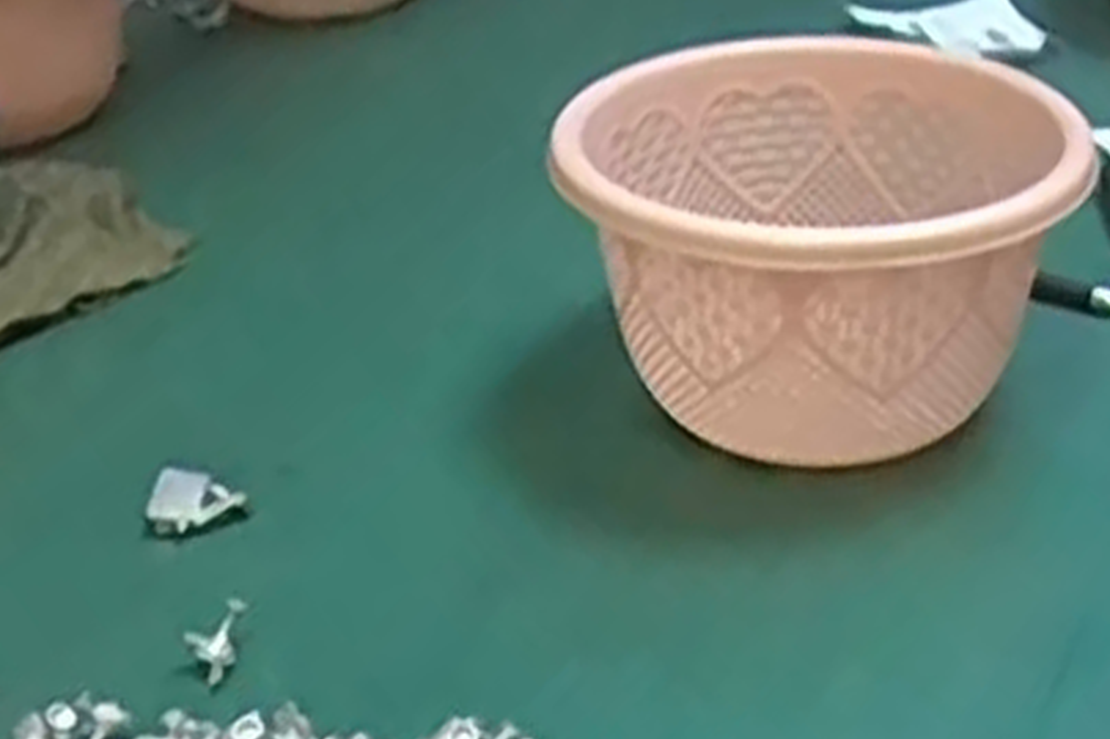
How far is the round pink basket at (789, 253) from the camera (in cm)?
46.9
